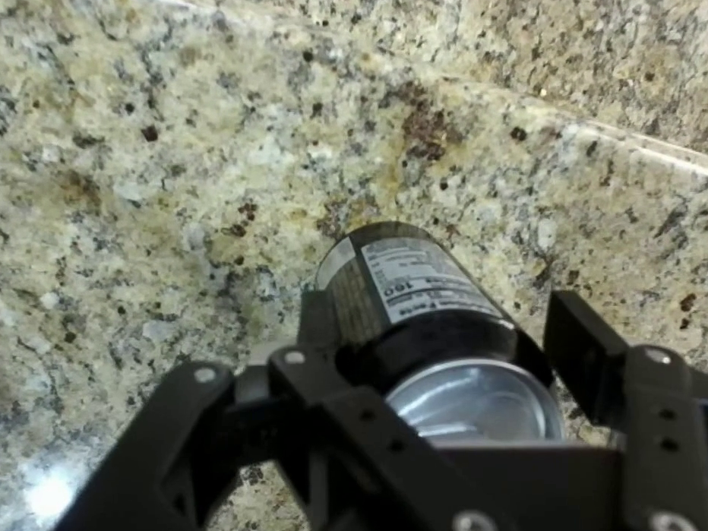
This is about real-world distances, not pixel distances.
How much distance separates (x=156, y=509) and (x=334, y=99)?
18.6cm

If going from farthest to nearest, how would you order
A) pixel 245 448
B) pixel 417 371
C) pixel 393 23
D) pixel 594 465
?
pixel 393 23, pixel 417 371, pixel 245 448, pixel 594 465

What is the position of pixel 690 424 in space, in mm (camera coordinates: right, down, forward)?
(56, 26, 94)

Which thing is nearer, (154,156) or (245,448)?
(245,448)

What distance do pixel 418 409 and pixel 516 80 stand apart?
274 mm

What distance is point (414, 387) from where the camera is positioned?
14.1 centimetres

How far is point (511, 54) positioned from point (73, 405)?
315 mm

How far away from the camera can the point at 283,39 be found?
22.2 centimetres

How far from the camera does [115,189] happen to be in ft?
0.762

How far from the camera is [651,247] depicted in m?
0.273

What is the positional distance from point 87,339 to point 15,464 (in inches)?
3.05

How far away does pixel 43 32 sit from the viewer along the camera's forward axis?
210mm

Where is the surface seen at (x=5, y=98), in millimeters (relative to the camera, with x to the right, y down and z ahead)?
(-136, -65, 215)

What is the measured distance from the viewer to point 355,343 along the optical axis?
15.5 centimetres

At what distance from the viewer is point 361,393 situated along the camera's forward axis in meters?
0.101

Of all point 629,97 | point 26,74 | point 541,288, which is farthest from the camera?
point 629,97

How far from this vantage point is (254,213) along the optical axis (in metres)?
0.243

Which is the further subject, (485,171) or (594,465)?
(485,171)

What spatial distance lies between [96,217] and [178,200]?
0.116 ft

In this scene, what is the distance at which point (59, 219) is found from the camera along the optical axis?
233 millimetres

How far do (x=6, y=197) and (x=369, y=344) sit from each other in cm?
17.4

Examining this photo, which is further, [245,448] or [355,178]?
[355,178]

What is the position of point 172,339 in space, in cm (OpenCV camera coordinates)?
(-8.5, 3.5, 25.8)
